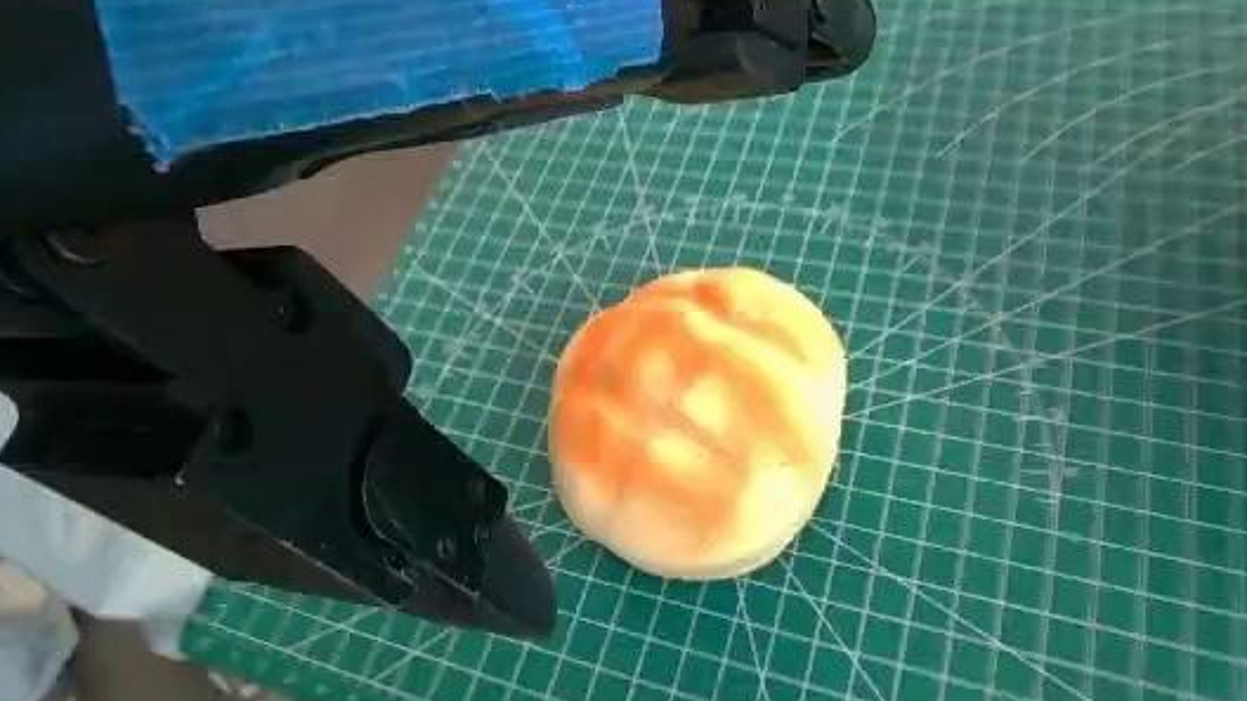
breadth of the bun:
7.0 centimetres
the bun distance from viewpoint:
20.7 centimetres
